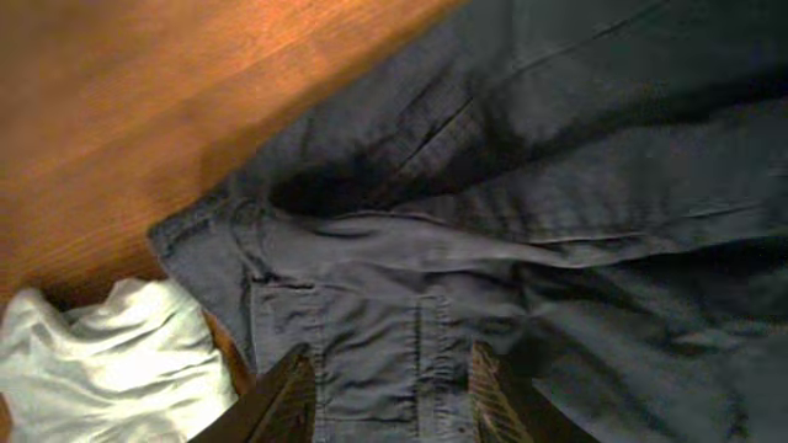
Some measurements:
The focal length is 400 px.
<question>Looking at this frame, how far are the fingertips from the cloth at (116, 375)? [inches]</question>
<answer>10.5 inches</answer>
